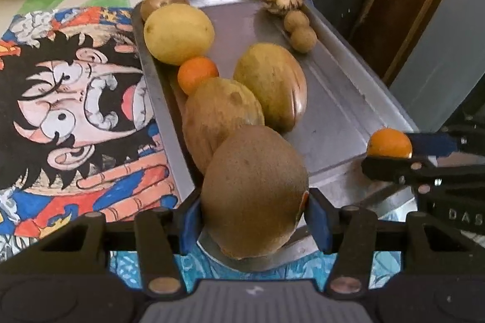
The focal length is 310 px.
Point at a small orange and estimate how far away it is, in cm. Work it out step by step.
Pixel: (200, 67)
Endpoints: (179, 83), (212, 61)
Size in pixels = sqrt((212 - 179)^2 + (83 - 61)^2) = 40 px
True size ≈ 3.2 cm
Distance = focal length * true size / size in pixels = 310 * 3.2 / 40 = 24.8 cm
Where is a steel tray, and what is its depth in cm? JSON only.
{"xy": [348, 105], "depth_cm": 27.3}
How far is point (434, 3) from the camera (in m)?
0.660
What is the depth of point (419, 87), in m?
0.747
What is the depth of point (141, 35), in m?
0.267
